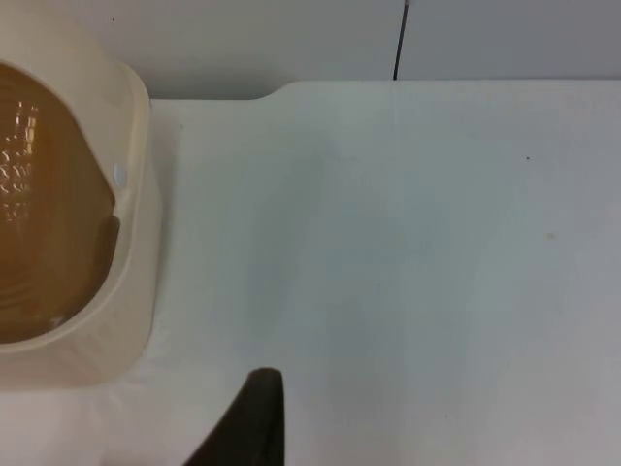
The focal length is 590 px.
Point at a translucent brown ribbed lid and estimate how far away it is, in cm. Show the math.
Position in the image: (59, 225)
Endpoints: (59, 100), (59, 324)
Size in pixels = 324 - 100 = 224 px
Actual size ~ 13.9 cm
Depth = focal length * actual size / size in pixels = 590 * 13.9 / 224 = 36.6 cm
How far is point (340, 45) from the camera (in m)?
0.631
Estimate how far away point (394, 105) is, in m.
0.657
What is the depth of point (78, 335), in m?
0.385
